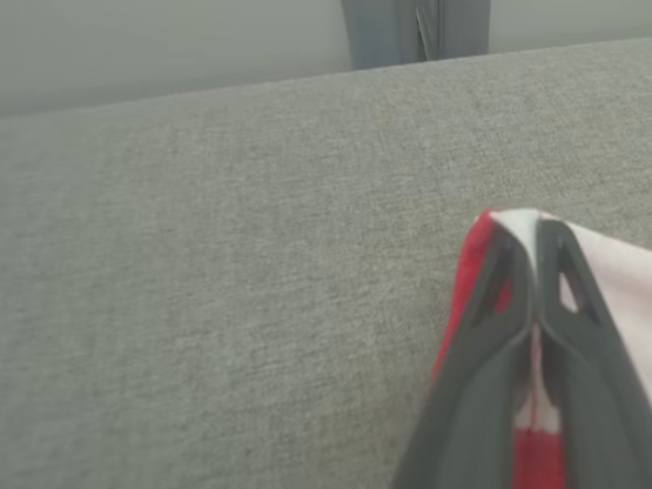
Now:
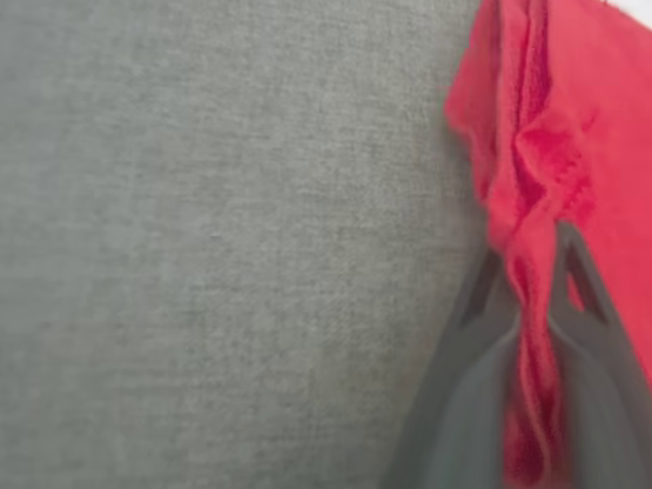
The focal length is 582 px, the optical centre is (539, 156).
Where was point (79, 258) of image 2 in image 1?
out of view
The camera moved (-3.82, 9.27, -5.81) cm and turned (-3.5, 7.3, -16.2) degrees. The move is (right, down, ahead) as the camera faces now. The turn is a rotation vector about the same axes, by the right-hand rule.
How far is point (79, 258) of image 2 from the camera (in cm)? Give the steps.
In image 1: out of view, so can't triangulate
Depth by eye ≈ 9.3 cm
